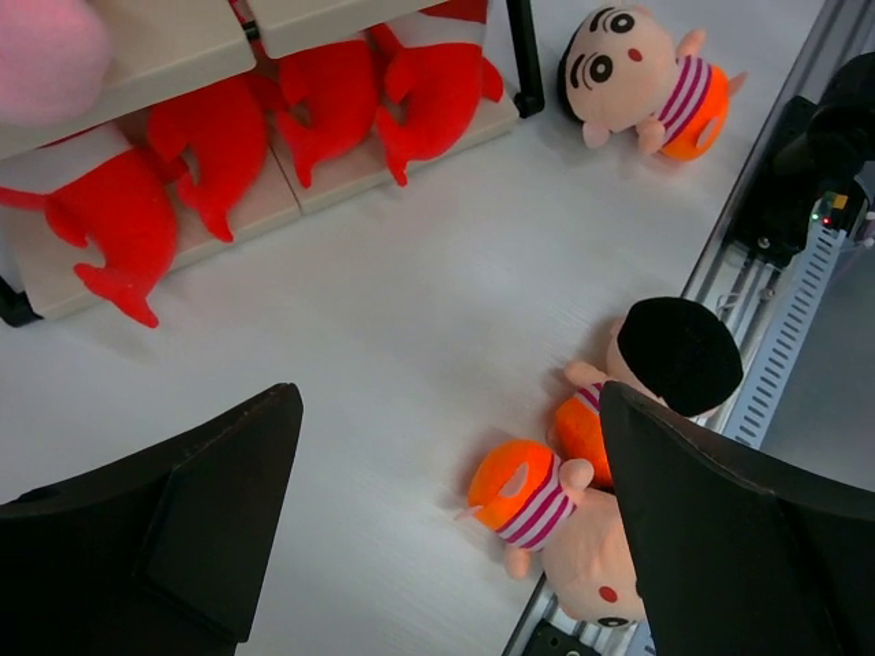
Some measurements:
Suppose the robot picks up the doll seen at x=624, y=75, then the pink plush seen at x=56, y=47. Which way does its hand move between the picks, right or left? left
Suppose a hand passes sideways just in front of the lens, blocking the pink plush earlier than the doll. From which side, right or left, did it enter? left
